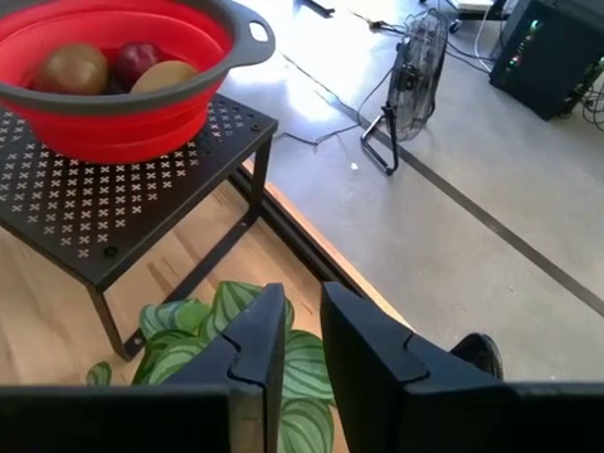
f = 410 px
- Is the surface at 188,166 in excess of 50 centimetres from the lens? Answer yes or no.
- No.
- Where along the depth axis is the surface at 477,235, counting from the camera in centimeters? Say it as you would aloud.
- One hundred seventy-three centimetres.
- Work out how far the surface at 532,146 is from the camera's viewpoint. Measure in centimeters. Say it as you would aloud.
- Two hundred twenty-four centimetres.
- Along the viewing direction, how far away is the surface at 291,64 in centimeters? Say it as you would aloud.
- Two hundred forty-three centimetres.
